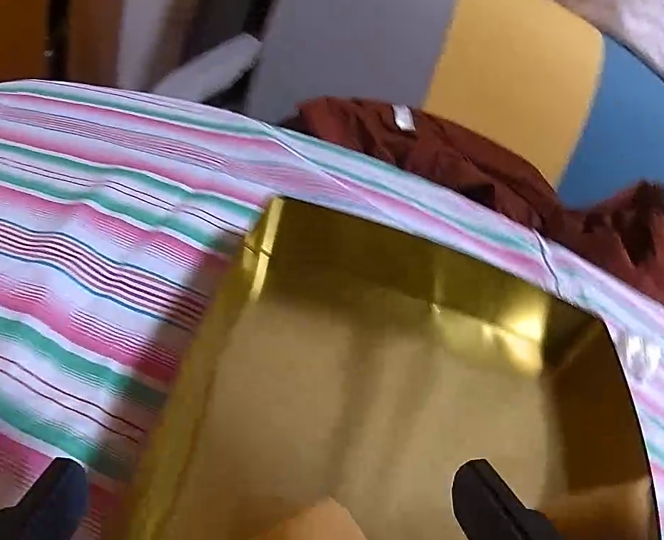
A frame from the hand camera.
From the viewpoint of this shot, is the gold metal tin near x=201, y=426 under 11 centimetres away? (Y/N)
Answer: N
